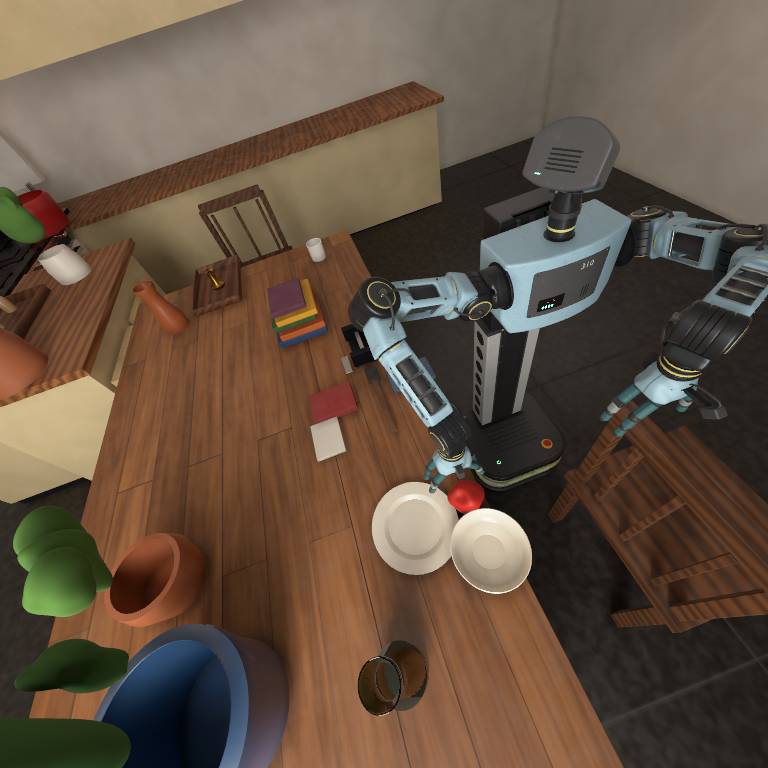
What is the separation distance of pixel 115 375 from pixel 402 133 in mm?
2909

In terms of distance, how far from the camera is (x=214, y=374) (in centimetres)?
146.5

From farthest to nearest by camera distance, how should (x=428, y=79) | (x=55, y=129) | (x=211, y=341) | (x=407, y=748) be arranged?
(x=428, y=79), (x=55, y=129), (x=211, y=341), (x=407, y=748)

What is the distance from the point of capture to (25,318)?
1.691m

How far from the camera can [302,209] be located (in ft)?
10.358

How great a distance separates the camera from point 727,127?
239.2 centimetres

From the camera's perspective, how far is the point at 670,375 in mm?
535

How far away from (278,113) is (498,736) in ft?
14.277

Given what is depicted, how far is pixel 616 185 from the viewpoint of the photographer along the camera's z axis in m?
3.146

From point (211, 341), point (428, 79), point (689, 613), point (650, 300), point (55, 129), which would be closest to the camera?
point (689, 613)

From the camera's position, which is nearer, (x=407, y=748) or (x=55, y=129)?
(x=407, y=748)

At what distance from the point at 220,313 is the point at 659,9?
386.6 cm

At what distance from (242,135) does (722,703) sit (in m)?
4.821

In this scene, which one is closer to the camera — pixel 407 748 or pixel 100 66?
pixel 407 748

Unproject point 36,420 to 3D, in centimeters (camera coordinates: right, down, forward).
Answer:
(-162.6, 17.1, 158.2)

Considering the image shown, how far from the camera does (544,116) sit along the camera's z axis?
3.957 metres

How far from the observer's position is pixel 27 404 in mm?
1506

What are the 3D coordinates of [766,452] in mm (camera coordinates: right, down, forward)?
(1807, 324, 1597)

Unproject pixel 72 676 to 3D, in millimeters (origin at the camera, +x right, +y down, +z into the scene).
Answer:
(-457, 429, 496)

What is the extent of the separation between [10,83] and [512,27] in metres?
4.356

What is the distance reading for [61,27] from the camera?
2042mm

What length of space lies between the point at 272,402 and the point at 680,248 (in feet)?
4.179

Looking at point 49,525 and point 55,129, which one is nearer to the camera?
point 49,525
